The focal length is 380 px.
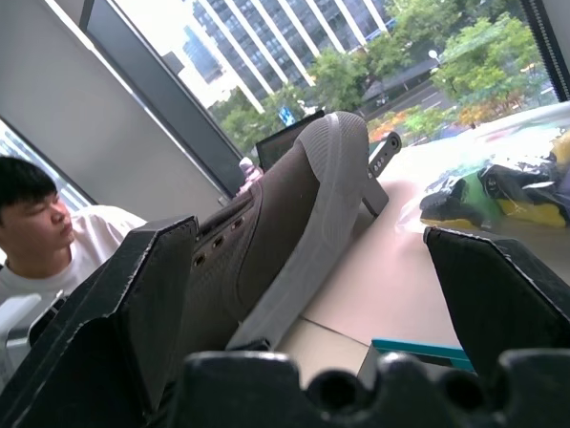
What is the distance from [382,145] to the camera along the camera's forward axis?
1.794 ft

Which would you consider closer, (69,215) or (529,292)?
(529,292)

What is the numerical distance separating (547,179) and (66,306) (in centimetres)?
37.3

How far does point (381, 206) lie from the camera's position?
652mm

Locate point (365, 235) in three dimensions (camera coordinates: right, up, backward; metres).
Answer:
(0.132, -0.035, -0.617)

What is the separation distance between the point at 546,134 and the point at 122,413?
40.9 cm

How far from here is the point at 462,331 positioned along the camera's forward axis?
0.086 metres

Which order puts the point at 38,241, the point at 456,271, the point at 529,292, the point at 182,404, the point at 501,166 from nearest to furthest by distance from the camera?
1. the point at 182,404
2. the point at 529,292
3. the point at 456,271
4. the point at 501,166
5. the point at 38,241

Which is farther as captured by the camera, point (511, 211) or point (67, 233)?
point (67, 233)

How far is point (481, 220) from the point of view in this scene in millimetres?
395

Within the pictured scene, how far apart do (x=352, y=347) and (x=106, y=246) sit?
0.737 meters

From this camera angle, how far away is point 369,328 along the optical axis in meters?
0.418

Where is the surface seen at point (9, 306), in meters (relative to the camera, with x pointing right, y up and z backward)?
(-0.141, -0.047, -0.190)

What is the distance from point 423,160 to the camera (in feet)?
2.323

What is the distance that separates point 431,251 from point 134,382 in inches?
3.10

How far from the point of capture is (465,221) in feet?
1.331

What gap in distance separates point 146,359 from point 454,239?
2.82 inches

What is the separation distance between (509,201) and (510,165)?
0.120 ft

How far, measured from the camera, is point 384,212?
63.4cm

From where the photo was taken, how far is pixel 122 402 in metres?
0.064

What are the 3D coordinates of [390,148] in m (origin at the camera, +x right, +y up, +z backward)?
(0.154, 0.096, -0.551)

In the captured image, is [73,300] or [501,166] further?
[501,166]

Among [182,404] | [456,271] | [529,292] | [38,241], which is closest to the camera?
[182,404]
